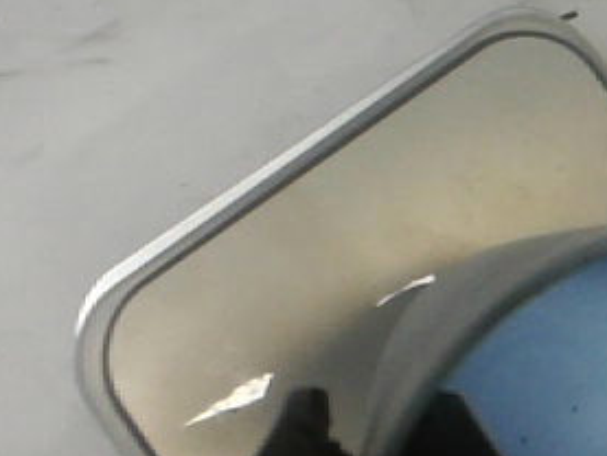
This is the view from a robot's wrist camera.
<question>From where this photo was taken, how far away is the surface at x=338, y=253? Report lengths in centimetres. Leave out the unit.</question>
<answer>24</answer>
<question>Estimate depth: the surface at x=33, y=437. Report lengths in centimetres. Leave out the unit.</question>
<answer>28</answer>
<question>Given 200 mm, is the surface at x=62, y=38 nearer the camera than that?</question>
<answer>no</answer>
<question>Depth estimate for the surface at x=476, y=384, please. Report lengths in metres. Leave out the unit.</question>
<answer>0.19</answer>
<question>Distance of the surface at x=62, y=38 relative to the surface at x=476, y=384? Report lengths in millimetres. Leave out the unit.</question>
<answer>158</answer>
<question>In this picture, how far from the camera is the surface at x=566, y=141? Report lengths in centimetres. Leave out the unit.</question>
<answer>24</answer>
